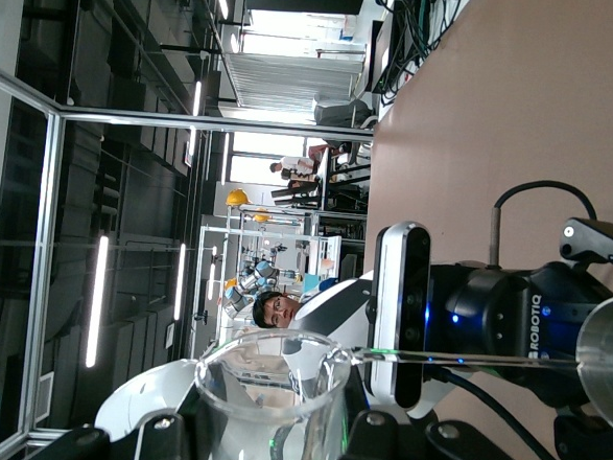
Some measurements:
**How far is the cup near (611, 361) located from the stream near (471, 359)? Report lengths in millimetres. Return JSON.**
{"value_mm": 118}

**What's the spatial distance between pixel (117, 444) and pixel (467, 385)? Report lengths in millimetres. Return JSON.**
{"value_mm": 253}

**Quick one: depth of the stream near (471, 359)? Report lengths in millimetres. Return JSON.**
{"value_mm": 288}

**which of pixel (376, 455) and the cup near (611, 361) does the camera see from farther away
Return JSON.**
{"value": "cup near (611, 361)"}

**please estimate depth for pixel (467, 385)
Report lengths in millimetres. Return JSON.**
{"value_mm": 291}

**I want to know how far pixel (535, 212) is from the camera. Report lengths in millimetres. Return JSON.**
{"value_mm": 464}

**Which of these is closer to the viewer: pixel (117, 444) or pixel (494, 288)? Return JSON.**
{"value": "pixel (117, 444)"}

